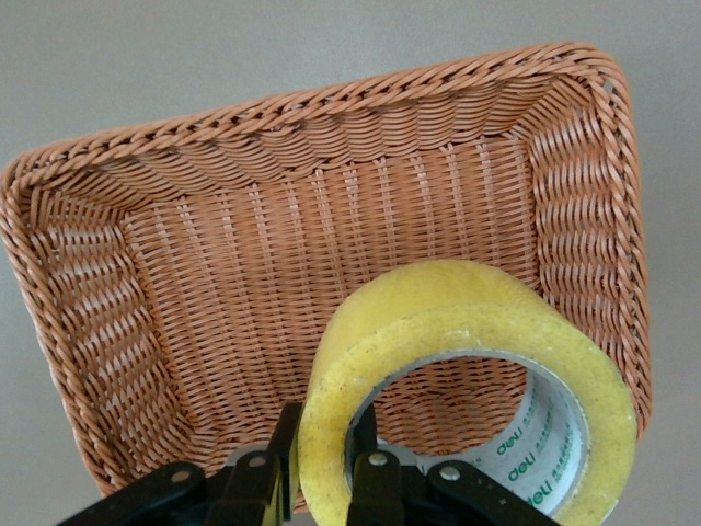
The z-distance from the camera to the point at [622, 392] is 13.0 centimetres.
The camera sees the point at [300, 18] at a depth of 26.7 centimetres.
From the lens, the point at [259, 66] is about 27.3 centimetres away.
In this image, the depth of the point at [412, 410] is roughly 30.3 centimetres.
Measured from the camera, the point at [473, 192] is 28.1 centimetres away.
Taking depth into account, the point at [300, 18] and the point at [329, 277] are 16.8 centimetres apart.
